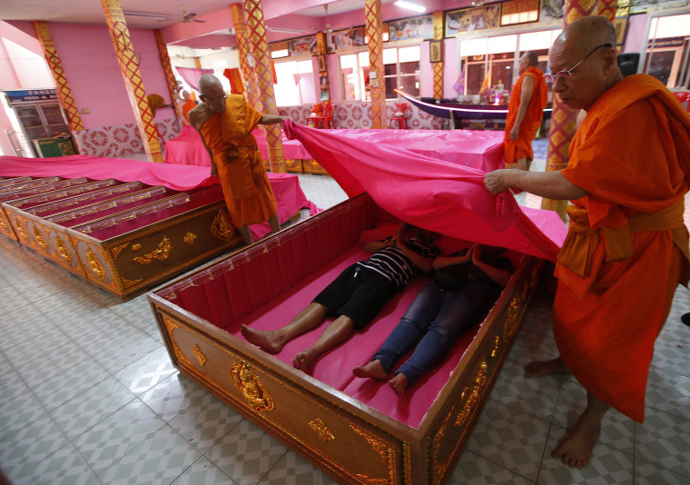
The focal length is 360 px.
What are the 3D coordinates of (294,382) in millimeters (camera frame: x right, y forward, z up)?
(-188, 1345, -523)

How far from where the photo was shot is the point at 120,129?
10.6 meters

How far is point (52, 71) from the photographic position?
29.6 feet

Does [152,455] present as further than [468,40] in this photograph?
No

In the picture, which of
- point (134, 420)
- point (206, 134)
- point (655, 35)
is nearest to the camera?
point (134, 420)

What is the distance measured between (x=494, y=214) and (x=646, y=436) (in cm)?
115

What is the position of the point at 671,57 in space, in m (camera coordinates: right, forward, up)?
(6.93, 7.66, 3.92)

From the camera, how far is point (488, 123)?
946 centimetres

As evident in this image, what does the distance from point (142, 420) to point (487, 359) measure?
1.75 metres

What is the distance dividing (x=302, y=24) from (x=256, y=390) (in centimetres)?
1165

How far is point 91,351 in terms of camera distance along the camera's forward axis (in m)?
2.42

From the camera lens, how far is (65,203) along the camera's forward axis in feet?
13.2

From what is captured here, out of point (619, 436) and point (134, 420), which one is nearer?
point (619, 436)

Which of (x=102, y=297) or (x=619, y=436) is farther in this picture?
(x=102, y=297)

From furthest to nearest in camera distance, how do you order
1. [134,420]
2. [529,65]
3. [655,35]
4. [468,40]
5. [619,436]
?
1. [468,40]
2. [655,35]
3. [529,65]
4. [134,420]
5. [619,436]

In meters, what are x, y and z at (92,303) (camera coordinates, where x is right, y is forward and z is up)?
(-2.11, 3.01, -0.51)

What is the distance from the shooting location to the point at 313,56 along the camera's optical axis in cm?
1173

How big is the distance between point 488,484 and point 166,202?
3.66 m

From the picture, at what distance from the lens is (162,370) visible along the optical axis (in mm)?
2199

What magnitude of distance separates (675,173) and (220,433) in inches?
82.8

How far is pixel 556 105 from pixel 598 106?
2.53 meters

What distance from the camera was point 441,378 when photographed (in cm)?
167

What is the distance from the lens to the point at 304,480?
4.91ft
